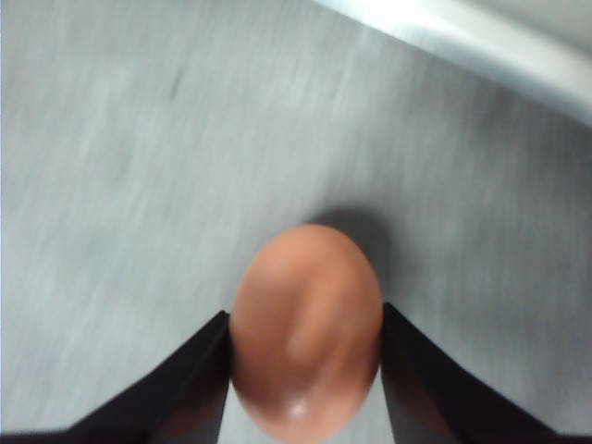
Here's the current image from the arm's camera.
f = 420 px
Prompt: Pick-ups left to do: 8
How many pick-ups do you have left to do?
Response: I have 8 pick-ups left to do.

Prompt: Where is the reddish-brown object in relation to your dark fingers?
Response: It is between my two dark fingers.

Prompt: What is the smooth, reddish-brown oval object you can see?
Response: An egg

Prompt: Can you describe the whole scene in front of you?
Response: I see a reddish-brown egg between my two dark gripper fingers, with a grey surface behind it. Soft streaks of light show on the surface, and a pale band crosses the top right corner. The view is a little blurry.

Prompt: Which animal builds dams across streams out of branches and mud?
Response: Beavers build dams out of branches and mud.

Prompt: how far is it point (207, 81) to the egg at (305, 324)
Answer in cm.
Response: 9.4 cm

